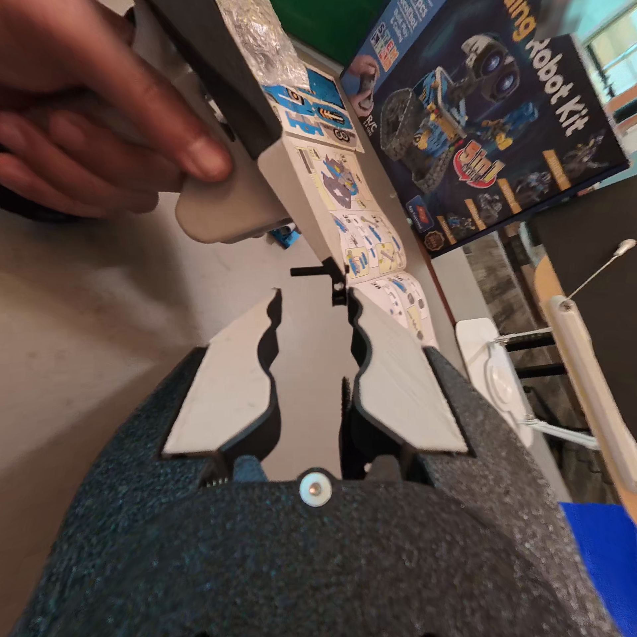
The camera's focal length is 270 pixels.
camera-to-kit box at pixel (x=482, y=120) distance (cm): 32.2
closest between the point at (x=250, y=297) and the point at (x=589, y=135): point at (x=250, y=297)
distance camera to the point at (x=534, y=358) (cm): 279.6
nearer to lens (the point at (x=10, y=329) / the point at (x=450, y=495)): point at (x=450, y=495)
